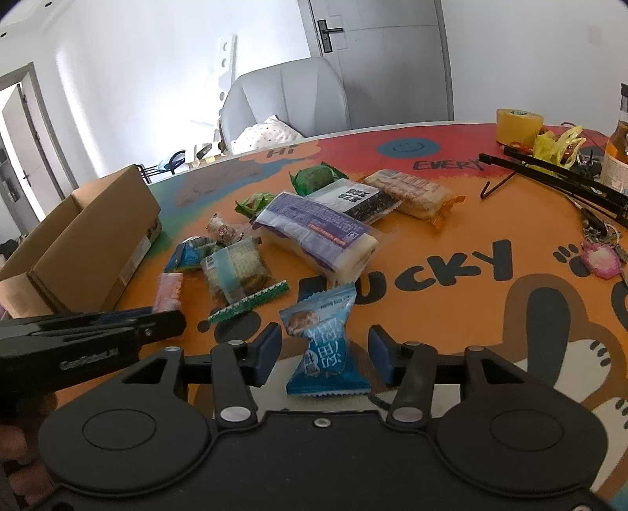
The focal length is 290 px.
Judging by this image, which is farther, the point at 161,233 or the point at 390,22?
the point at 390,22

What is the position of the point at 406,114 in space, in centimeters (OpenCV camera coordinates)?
(56.2, -97.4, 175.7)

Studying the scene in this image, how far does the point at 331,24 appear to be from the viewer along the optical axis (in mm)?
1399

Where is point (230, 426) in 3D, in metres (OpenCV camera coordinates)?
(-0.019, 0.035, 0.052)

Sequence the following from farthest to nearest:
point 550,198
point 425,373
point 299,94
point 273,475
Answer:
point 299,94
point 550,198
point 425,373
point 273,475

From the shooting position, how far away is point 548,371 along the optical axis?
0.124 m

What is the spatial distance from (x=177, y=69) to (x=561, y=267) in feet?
7.606

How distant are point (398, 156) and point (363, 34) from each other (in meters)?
1.644

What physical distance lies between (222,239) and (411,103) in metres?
1.885

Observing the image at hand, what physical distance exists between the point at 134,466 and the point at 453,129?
55.3 centimetres

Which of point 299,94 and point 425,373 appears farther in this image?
point 299,94

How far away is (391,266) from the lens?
0.726 feet

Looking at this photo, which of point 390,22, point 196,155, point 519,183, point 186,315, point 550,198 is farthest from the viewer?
point 196,155

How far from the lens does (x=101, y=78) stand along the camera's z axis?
5.097 ft

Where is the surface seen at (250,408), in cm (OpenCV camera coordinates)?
(-1.7, 3.4, 6.0)

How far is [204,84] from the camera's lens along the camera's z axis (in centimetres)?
161.0

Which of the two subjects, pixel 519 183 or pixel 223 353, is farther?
pixel 519 183

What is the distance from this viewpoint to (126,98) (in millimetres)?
1698

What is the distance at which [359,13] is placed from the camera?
1.333 metres

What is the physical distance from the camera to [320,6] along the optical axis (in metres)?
1.314

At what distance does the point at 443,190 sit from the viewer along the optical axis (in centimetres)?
24.6

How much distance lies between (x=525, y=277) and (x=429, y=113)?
1929mm

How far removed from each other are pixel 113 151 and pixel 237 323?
108.46 inches
